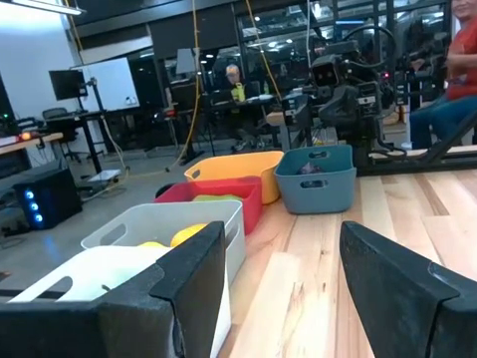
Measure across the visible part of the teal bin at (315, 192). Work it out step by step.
Real size ≈ 13.2 cm
Opposite edges: (277, 183), (355, 177)
Apparent size = √((355 − 277)² + (183 − 177)²) = 78 px
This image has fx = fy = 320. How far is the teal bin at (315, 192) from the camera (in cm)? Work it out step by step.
Depth = focal length × real size / apparent size = 320 × 13.2 / 78 = 54.2 cm
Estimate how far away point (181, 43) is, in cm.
386.9
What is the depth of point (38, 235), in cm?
311.3
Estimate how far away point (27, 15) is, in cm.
416.8
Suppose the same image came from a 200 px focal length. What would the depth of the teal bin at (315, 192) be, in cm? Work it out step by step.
Depth = focal length × real size / apparent size = 200 × 13.2 / 78 = 33.8 cm
